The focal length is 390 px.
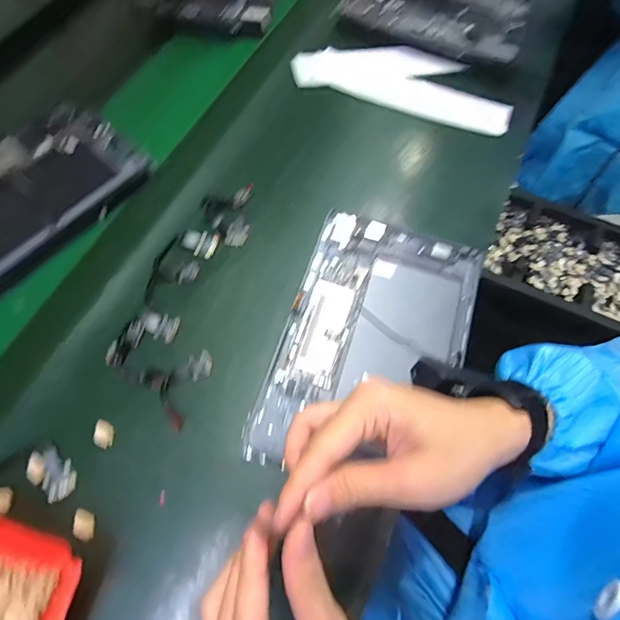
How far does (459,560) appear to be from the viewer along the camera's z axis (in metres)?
0.352

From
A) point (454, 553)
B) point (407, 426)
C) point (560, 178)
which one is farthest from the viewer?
point (560, 178)

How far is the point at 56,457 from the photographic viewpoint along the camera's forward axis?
0.338 m

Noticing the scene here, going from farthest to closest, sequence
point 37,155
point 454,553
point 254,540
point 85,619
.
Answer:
point 37,155 → point 454,553 → point 85,619 → point 254,540

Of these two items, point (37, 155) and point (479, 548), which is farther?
point (37, 155)

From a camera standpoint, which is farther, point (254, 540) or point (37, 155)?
point (37, 155)

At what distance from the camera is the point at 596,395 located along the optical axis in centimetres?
27.2

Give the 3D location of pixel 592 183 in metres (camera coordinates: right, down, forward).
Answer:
(0.548, -0.247, 0.755)

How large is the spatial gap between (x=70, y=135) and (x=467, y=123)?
489 mm

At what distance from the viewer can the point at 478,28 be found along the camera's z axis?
0.535m

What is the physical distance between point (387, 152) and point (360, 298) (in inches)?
9.58

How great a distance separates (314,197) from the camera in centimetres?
47.2

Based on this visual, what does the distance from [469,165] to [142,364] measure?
1.522 ft

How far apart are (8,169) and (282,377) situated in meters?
0.389

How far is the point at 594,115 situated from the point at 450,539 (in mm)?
733

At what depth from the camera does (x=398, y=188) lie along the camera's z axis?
515 mm

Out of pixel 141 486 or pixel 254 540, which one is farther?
pixel 141 486

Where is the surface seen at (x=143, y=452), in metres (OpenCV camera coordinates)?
(-0.148, 0.127, 0.345)

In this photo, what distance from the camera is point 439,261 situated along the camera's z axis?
1.336 feet

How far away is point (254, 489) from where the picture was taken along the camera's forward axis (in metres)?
0.353

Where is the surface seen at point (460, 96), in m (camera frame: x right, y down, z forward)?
(0.203, -0.289, 0.526)

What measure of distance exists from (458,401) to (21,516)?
357mm

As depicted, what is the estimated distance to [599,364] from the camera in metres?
0.321
